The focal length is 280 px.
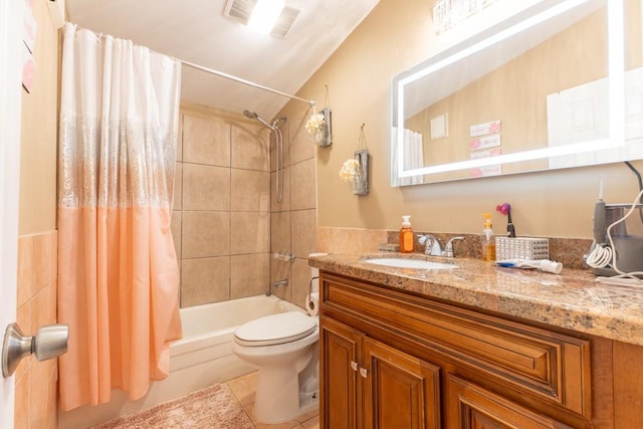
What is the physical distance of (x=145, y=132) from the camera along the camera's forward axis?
1.52m

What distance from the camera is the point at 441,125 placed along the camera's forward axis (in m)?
1.32

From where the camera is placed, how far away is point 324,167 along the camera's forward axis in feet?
6.54

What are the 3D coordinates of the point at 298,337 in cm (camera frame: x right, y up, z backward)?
(-12, -67, -154)

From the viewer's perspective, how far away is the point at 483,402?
2.01 feet

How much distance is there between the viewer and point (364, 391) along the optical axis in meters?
0.91

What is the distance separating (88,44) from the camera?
4.51 ft

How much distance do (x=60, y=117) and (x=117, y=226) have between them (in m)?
0.55

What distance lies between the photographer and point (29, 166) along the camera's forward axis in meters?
0.90

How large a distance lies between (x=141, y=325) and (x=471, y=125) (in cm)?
182

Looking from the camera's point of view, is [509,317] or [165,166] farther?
[165,166]

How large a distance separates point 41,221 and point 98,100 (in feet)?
2.30

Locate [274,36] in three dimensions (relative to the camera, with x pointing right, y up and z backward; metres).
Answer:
(-0.30, 1.13, -1.80)

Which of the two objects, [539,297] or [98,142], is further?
[98,142]

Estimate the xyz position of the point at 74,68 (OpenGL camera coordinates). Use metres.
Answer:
(-1.19, 0.70, -1.37)

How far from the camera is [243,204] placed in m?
2.59

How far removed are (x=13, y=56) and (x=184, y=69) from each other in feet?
6.27

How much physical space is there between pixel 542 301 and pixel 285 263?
6.78 feet

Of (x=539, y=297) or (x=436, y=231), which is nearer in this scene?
(x=539, y=297)

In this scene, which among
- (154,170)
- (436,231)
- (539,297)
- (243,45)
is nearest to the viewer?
(539,297)

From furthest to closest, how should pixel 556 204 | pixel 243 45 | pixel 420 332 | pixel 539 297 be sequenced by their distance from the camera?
pixel 243 45 > pixel 556 204 > pixel 420 332 > pixel 539 297

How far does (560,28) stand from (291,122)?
174 cm

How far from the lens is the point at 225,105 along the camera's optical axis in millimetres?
2422
